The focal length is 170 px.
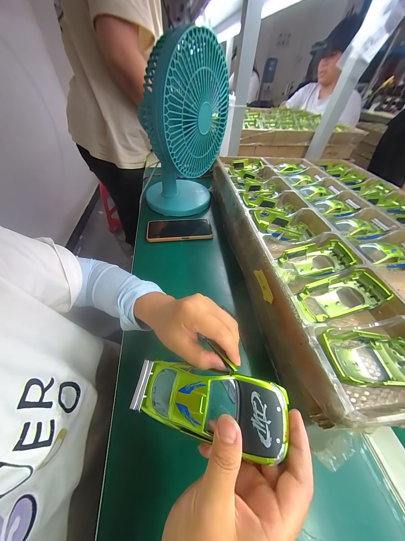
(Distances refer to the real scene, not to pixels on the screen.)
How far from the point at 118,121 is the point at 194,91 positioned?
1.495 ft

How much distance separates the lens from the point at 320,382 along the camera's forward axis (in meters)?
0.167

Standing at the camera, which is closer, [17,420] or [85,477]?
[17,420]

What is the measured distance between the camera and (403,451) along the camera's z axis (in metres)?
0.203

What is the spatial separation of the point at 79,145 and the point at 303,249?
2.937 ft

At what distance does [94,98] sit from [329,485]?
101.2 cm

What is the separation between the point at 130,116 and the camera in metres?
0.631

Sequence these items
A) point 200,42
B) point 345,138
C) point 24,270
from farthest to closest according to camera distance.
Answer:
point 345,138 → point 200,42 → point 24,270

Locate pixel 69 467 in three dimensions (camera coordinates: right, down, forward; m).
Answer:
(-0.168, 0.250, 0.219)

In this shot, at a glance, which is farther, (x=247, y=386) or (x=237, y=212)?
(x=237, y=212)

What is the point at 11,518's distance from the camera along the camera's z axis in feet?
0.498

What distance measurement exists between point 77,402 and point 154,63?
20.77 inches

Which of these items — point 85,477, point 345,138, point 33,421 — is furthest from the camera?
point 345,138

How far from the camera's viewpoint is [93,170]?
29.71 inches

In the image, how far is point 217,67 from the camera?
36.0 centimetres

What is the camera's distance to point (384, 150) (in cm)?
135.7

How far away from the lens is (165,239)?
1.370ft

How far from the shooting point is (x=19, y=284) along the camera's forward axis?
192mm

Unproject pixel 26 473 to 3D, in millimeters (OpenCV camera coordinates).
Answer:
(-158, 182, 155)

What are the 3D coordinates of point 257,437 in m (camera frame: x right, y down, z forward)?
(0.041, 0.122, 0.127)

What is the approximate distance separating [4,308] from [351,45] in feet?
3.087

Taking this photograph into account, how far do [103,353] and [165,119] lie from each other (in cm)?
45.5

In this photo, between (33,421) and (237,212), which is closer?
(33,421)
